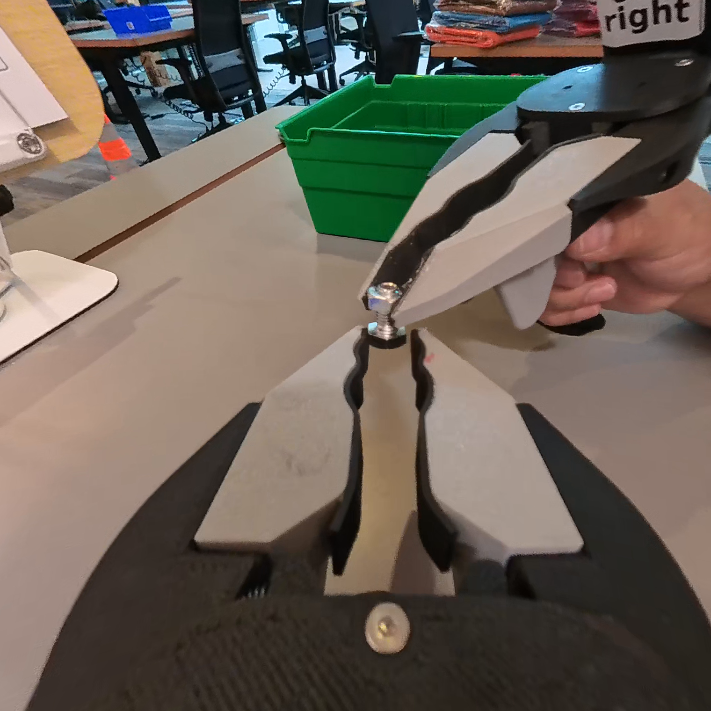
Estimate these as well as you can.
- What is the distance between the camera and the spot at (409, 29)?
A) 1991 millimetres B) 955 millimetres C) 458 millimetres
- A
- What is the distance between the camera and the spot at (330, 35)?
A) 3523 millimetres B) 1160 millimetres C) 2022 millimetres D) 666 millimetres
- A
- What is the distance between the camera and the spot at (221, 220)?
A) 460 millimetres B) 972 millimetres
- A
- What is the distance between the camera and the spot at (506, 211)?
A) 121 millimetres B) 236 millimetres C) 62 millimetres
- A
- What is the distance between the camera and the spot at (217, 77)?
A) 4491 millimetres B) 2600 millimetres
- B
- What is the distance between the camera and the spot at (381, 492)?
A) 316 millimetres B) 124 millimetres C) 77 millimetres D) 198 millimetres
- D
